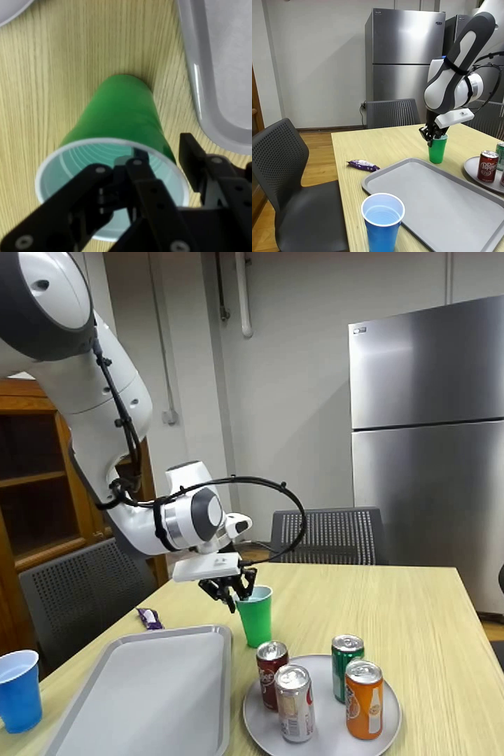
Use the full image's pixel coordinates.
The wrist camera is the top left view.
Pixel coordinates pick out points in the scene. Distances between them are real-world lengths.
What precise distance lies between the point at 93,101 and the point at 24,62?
0.096m

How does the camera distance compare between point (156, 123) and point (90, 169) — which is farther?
point (156, 123)

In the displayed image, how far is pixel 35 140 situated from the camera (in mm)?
292

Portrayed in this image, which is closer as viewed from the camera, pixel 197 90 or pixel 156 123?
pixel 156 123

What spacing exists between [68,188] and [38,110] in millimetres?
183

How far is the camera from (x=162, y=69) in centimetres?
23.1

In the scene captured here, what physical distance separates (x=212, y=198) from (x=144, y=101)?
0.097 metres

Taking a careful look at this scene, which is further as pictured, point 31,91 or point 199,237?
point 31,91

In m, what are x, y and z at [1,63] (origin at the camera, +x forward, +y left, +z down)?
(0.244, 0.122, -0.062)

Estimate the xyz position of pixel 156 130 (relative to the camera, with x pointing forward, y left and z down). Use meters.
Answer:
(0.162, -0.019, 0.003)

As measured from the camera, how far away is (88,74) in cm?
24.1

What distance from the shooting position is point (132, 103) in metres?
0.178

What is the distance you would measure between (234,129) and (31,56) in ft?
0.676

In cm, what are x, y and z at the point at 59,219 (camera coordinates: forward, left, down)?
(8.8, 2.3, 3.2)

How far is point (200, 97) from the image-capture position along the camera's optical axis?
0.223m

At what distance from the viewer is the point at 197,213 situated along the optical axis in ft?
0.305

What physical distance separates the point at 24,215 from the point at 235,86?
330 mm

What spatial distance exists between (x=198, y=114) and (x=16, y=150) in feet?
0.701

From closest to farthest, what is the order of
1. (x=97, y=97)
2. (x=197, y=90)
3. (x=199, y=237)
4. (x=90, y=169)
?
(x=199, y=237) → (x=90, y=169) → (x=97, y=97) → (x=197, y=90)

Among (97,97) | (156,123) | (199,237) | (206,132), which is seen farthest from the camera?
(206,132)

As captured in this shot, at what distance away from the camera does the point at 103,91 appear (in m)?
0.208

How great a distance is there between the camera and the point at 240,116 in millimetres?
246

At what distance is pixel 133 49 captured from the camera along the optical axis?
0.224 meters
